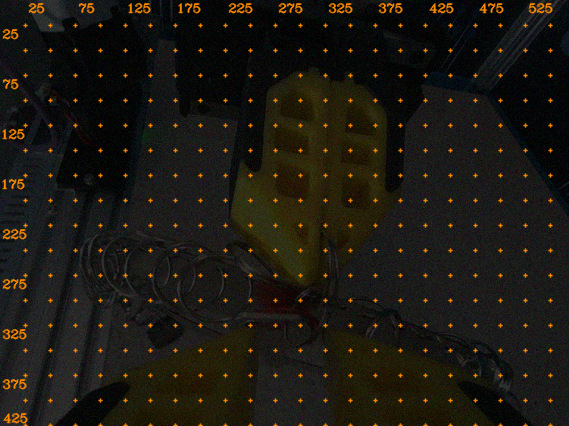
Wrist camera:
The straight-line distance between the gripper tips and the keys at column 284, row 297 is 1.9 centimeters.
